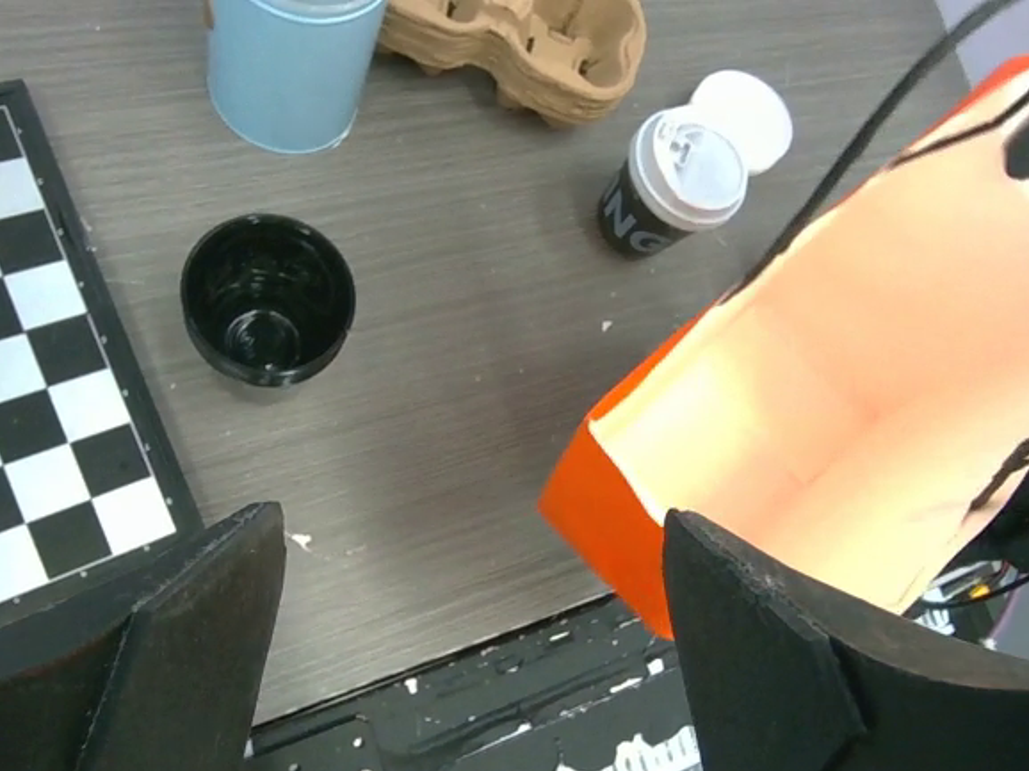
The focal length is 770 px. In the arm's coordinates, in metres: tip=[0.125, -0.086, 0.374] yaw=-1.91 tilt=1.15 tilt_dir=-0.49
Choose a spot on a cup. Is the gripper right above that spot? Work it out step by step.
Cup: at (266, 276)
Where the gripper would land: (297, 594)
Gap right in the picture ≈ -0.035 m
Gap up in the picture ≈ 0.182 m
Picture right, in the arm's axes = (cos(yaw), sin(yaw)) = (cos(-1.91), sin(-1.91)) = (-0.333, -0.943)
Picture up, in the arm's axes = (-sin(yaw), cos(yaw)) = (0.943, -0.333)
Move = gap right × picture right + gap up × picture up = -0.035 × (-0.333, -0.943) + 0.182 × (0.943, -0.333) = (0.183, -0.028) m
Target = tip + move = (0.125, -0.086) + (0.183, -0.028) = (0.308, -0.114) m
Length of the move = √(0.183² + (-0.028)²) = 0.185 m
Lined up (within 0.02 m)? 0.185 ≥ 0.02, so no
